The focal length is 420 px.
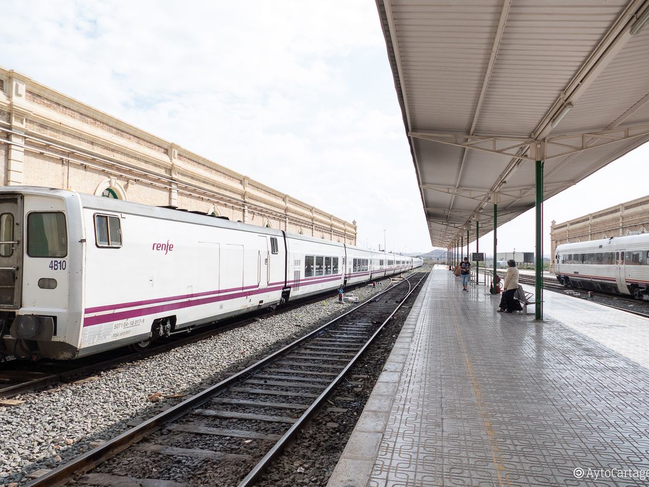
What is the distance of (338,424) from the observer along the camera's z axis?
5.19 meters

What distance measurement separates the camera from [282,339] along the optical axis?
10.3 metres

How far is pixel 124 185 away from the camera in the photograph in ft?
59.6

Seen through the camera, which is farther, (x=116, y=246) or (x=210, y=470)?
(x=116, y=246)

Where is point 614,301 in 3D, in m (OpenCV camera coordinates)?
(14.07, 2.80, 21.08)

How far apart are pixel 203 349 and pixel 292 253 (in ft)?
22.5

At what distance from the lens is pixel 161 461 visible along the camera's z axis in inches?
160

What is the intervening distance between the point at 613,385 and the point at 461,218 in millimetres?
31736

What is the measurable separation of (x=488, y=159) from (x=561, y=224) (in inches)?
2080

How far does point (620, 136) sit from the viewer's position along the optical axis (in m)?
13.2

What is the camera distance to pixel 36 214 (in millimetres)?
6232

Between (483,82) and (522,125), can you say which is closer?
(483,82)

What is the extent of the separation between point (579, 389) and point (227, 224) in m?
7.90

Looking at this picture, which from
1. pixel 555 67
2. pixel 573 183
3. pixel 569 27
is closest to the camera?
pixel 569 27

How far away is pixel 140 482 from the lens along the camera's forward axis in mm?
3669

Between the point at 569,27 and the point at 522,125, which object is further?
the point at 522,125

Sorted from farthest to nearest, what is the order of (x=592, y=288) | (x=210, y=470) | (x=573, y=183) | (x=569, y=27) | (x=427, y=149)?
(x=592, y=288)
(x=573, y=183)
(x=427, y=149)
(x=569, y=27)
(x=210, y=470)

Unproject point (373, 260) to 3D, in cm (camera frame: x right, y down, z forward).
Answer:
(392, 142, 3440)

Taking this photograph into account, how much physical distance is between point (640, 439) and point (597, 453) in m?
0.73

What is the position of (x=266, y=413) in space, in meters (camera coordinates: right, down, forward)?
(-0.77, 2.21, 5.47)

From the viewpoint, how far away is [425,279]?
43623 millimetres

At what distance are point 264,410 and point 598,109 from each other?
36.0 ft

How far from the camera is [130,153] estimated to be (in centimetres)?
1838
